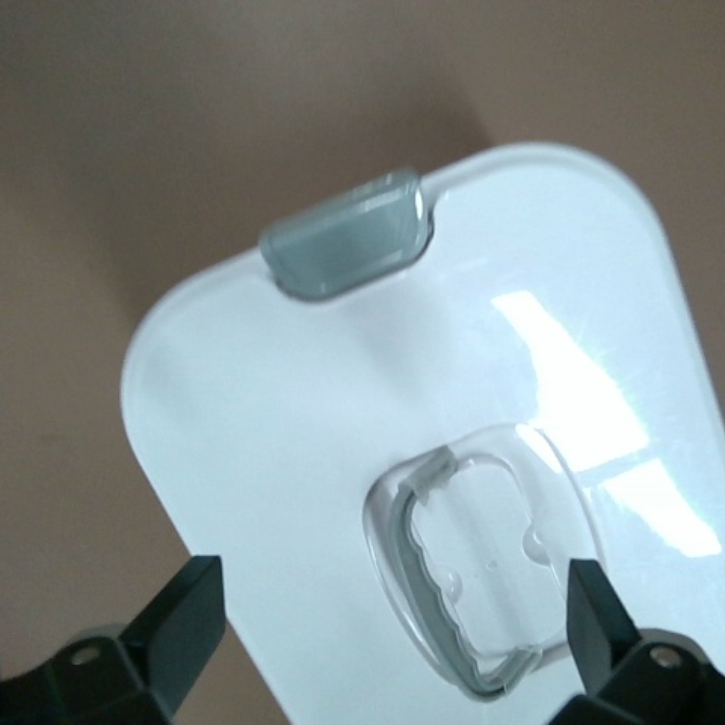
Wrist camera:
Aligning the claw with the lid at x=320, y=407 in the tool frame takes 36 millimeters to the left and 39 millimeters up.
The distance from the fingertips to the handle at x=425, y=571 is 111 millimeters.
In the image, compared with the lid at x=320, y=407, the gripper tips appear lower.
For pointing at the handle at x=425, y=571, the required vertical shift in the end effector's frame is down.
